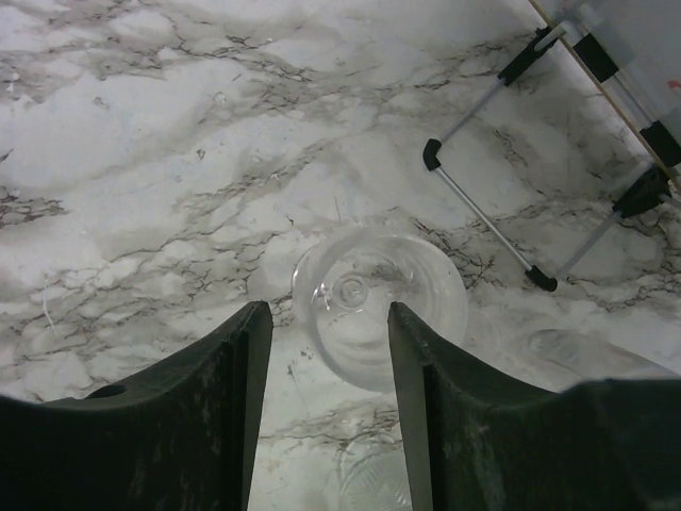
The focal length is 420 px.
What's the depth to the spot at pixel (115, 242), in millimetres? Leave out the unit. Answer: 304
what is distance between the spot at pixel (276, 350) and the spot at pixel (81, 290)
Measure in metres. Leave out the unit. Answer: 0.148
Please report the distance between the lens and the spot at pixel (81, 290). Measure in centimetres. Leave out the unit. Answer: 30.1
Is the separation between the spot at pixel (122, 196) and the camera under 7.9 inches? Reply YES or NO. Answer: NO
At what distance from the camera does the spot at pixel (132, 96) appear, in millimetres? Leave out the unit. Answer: 307
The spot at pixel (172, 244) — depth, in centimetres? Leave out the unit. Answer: 31.0
